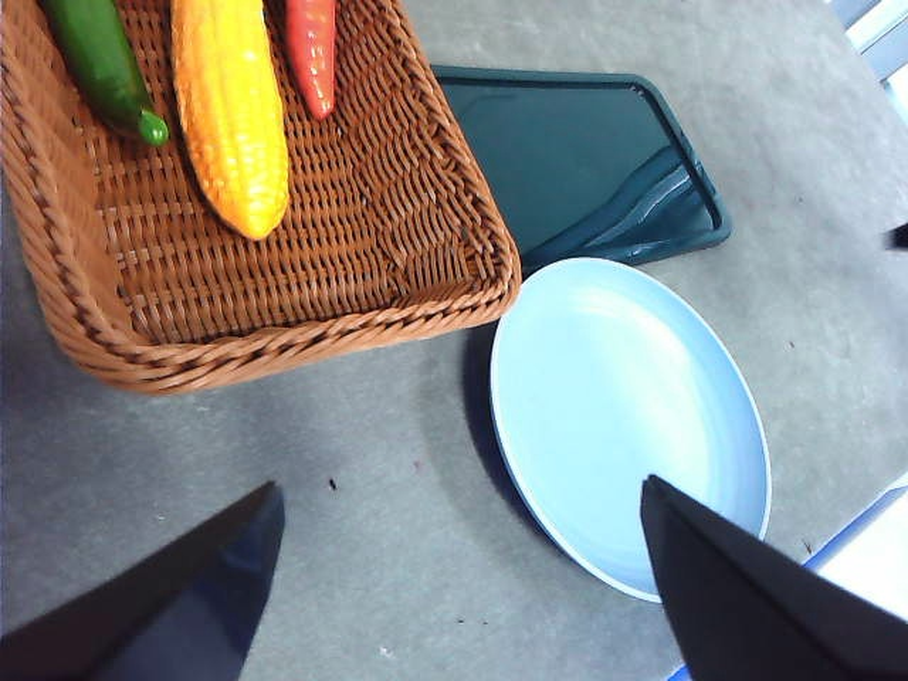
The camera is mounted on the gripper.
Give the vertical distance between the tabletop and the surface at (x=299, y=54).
It's 33 mm up.
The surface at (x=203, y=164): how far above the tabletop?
It's 38 mm up.
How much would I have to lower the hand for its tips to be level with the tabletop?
The drop is 175 mm.
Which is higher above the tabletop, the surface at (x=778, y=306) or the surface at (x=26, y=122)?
The surface at (x=26, y=122) is higher.
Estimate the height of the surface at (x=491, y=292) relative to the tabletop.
Its height is 64 mm.
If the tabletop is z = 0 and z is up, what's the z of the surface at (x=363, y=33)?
It's 46 mm up.
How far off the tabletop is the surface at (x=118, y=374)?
It's 63 mm up.
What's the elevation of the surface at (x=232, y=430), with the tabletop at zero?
Its height is 0 mm.
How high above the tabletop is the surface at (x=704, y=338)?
It's 20 mm up.
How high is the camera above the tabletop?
The camera is at 282 mm.
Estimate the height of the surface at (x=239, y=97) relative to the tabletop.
Its height is 54 mm.
